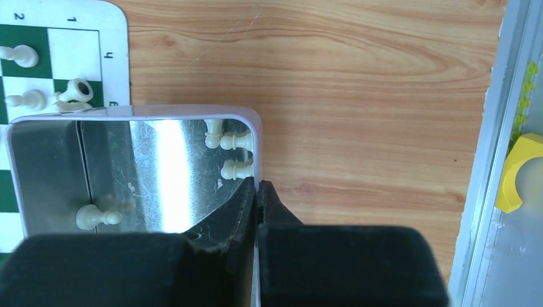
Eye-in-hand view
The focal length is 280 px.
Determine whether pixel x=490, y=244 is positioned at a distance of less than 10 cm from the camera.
No
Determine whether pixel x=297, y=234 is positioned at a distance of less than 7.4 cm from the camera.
Yes
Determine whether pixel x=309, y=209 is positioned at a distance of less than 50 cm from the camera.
Yes
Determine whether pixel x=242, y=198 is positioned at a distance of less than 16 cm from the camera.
Yes
